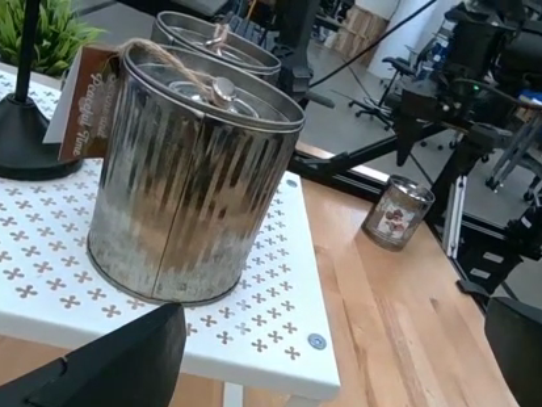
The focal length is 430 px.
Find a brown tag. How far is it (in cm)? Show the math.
Pixel: (96, 91)
Opposite edges: (83, 157), (103, 46)
Size in the image = √((103 − 83)² + (157 − 46)²) = 113 px
True size ≈ 4.8 cm
Distance from the camera = focal length × true size ÷ size in the image = 430 × 4.8 ÷ 113 = 18.3 cm
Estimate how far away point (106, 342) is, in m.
0.08
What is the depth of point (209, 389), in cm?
32.5
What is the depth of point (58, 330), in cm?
16.0
